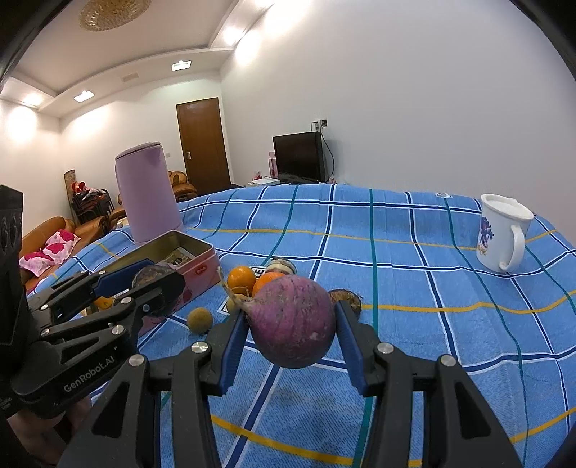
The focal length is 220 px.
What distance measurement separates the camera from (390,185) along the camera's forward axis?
54.52 inches

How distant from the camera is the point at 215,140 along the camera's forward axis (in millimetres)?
3928

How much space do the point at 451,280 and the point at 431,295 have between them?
46 millimetres

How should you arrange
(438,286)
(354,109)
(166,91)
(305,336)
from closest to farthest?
(305,336), (438,286), (354,109), (166,91)

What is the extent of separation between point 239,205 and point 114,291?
36.4 centimetres

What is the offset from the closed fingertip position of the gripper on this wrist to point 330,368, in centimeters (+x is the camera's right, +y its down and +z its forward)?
(3.1, 6.1, 3.0)

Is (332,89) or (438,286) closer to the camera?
(438,286)

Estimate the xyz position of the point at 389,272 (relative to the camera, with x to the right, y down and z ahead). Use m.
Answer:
(0.126, 0.031, 0.262)

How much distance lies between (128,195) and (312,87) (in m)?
1.897

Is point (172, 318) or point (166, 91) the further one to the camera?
point (166, 91)

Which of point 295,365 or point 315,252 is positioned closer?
point 295,365

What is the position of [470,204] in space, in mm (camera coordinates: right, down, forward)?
(346, -83, 315)

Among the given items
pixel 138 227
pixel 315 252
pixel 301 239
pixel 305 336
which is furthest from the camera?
pixel 138 227

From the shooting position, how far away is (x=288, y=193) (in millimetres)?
455

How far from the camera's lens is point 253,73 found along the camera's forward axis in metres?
2.328

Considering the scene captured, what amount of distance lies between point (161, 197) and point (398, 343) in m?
0.504

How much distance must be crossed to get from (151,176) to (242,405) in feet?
1.506

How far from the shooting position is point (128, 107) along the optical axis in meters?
2.698

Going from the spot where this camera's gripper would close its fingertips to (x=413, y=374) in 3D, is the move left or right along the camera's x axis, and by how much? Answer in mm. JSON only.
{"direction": "right", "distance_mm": 44}

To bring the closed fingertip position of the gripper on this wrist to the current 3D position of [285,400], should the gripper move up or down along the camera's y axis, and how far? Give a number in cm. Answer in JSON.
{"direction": "down", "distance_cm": 7.6}

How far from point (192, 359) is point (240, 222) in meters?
0.392

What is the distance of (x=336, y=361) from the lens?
0.537ft

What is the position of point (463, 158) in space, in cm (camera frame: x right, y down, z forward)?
(94.3, -48.8, 86.0)

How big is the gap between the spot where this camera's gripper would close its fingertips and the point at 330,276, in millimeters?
147

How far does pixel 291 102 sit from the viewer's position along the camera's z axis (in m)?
1.931

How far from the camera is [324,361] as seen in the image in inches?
6.49

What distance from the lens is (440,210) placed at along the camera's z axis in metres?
0.330
